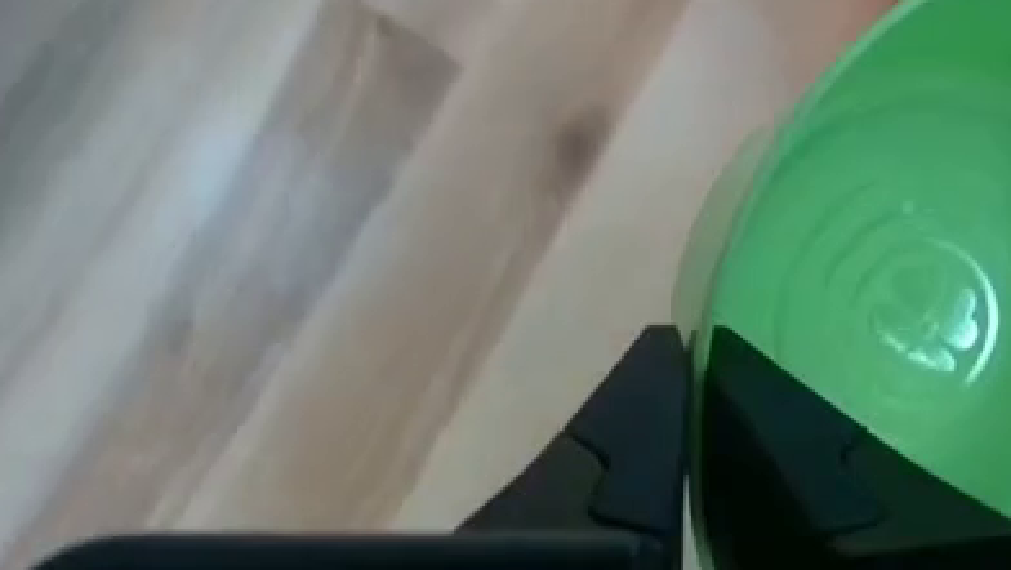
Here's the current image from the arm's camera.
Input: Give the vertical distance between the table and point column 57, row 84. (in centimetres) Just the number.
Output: 0.0
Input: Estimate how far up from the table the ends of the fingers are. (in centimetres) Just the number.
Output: 11.1
